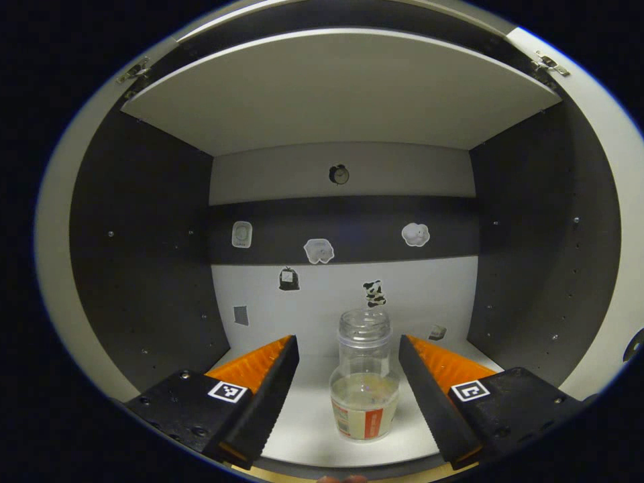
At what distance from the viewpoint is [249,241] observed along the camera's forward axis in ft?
1.084

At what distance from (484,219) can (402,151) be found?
18.6 cm

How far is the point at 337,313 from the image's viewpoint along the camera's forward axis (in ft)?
1.070

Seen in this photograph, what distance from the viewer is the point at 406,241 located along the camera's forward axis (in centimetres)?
30.5

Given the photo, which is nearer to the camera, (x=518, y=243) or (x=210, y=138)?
(x=518, y=243)

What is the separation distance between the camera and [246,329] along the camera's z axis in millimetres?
347

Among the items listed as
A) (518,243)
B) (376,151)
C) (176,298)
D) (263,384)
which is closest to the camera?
(263,384)

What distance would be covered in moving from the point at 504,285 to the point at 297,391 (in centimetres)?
35.5

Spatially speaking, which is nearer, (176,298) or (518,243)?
(518,243)

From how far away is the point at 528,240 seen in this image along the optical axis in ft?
0.582

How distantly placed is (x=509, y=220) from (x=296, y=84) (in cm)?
33.3

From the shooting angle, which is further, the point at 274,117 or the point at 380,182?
the point at 380,182

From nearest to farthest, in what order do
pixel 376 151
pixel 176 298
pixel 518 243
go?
1. pixel 518 243
2. pixel 176 298
3. pixel 376 151

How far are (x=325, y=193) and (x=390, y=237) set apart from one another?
0.122m

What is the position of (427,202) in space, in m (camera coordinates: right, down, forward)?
(0.161, -0.070, 0.296)

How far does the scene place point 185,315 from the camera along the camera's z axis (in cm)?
26.1

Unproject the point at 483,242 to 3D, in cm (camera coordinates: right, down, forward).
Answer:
(26.5, 0.1, 28.2)

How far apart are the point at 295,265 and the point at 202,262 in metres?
0.164

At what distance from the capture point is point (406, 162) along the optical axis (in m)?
0.295

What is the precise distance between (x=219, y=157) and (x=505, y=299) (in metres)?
0.541

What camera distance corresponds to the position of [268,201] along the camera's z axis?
0.321 metres

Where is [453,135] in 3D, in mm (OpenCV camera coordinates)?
(196, -191, 248)

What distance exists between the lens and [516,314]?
0.616 ft
